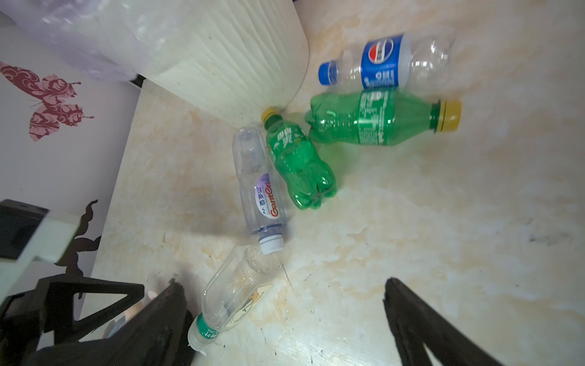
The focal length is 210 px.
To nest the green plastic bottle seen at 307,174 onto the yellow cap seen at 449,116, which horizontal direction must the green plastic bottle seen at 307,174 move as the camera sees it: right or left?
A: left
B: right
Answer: B
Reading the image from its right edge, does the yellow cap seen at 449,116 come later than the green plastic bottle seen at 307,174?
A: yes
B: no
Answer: B
